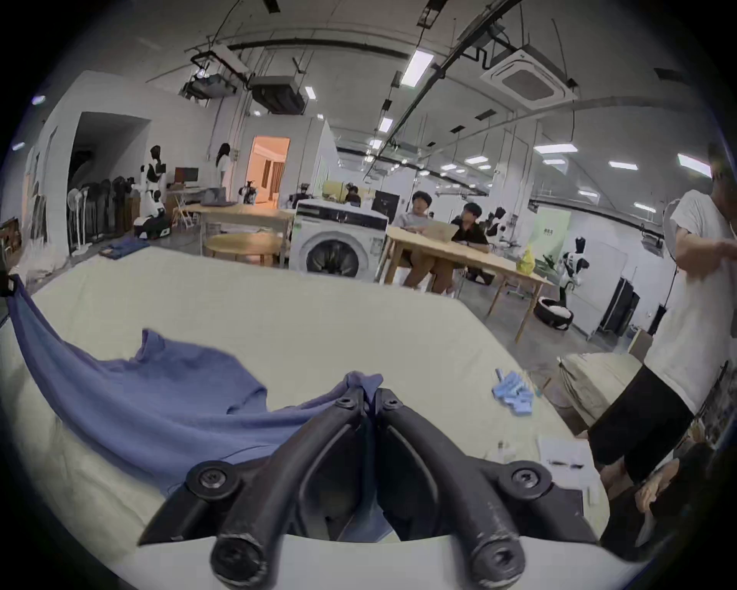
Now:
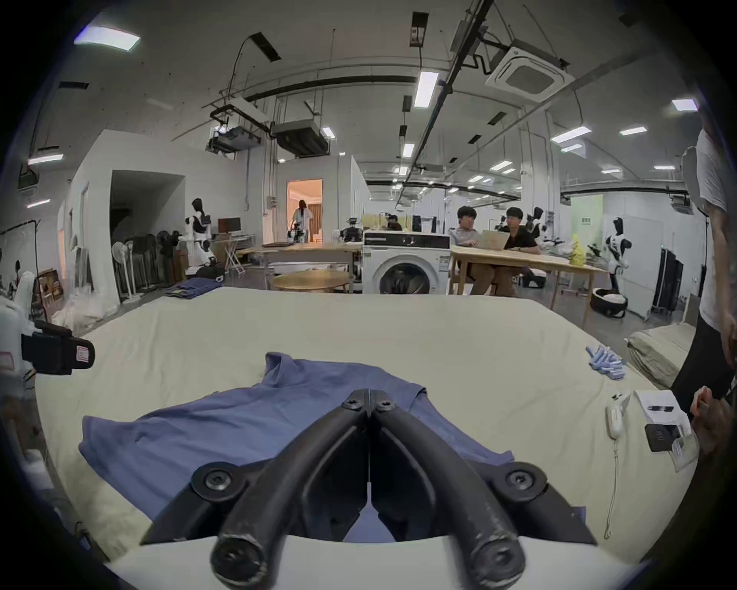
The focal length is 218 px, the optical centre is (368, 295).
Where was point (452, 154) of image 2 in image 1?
[432, 138]
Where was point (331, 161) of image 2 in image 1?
[303, 122]
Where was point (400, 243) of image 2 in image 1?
[333, 218]
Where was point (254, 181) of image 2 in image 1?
[221, 132]
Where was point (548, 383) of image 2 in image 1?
[421, 410]
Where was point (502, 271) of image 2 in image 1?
[442, 262]
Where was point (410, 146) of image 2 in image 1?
[388, 122]
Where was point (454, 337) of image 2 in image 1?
[338, 332]
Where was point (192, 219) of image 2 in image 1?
[147, 167]
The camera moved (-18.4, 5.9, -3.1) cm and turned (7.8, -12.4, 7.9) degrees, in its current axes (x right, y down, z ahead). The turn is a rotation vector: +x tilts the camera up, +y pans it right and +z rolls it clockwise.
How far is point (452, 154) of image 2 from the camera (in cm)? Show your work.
Same point in image 1: (432, 138)
Lens distortion: too large to triangulate
Estimated depth ~ 751.1 cm
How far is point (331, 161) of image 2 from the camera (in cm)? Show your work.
Same point in image 1: (303, 122)
Lens distortion: too large to triangulate
Estimated depth ~ 552.9 cm
